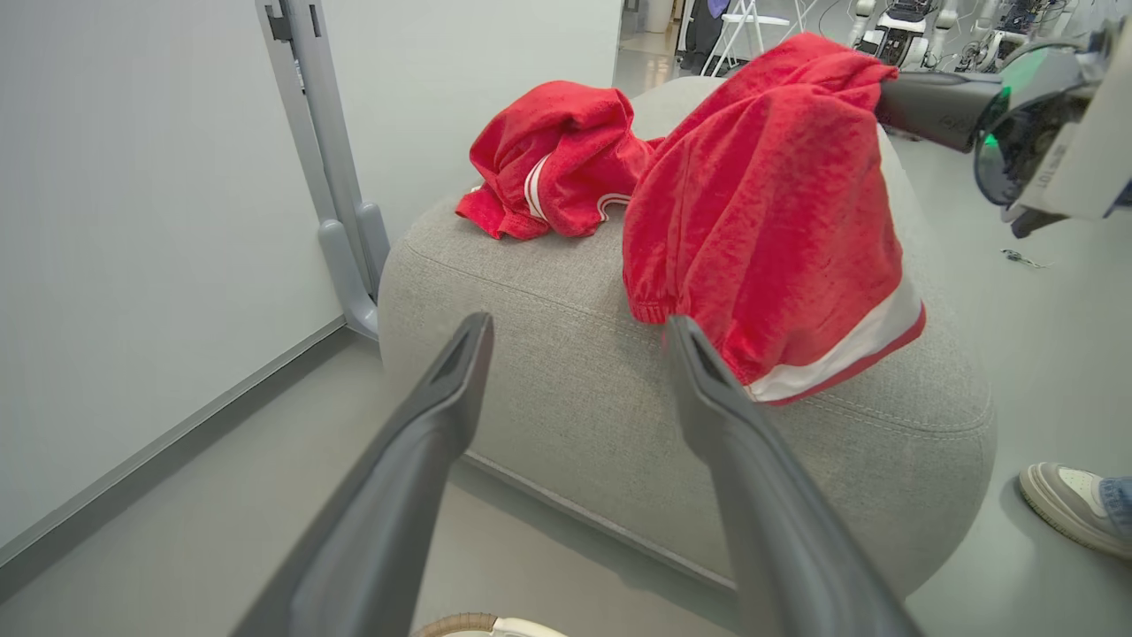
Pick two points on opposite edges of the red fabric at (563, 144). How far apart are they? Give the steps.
Actual size: about 13.6 cm
Edges: (517, 238), (592, 87)
Apparent size = sqrt((592 - 517)^2 + (238 - 87)^2) = 169 px
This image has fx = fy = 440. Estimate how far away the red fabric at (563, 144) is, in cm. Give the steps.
Distance from the camera = focal length * actual size / apparent size = 440 * 13.6 / 169 = 35.4 cm
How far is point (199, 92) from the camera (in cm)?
42.6
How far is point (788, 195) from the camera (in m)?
0.210
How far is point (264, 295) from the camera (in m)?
0.583
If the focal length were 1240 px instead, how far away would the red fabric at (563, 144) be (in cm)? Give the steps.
Distance from the camera = focal length * actual size / apparent size = 1240 * 13.6 / 169 = 99.8 cm
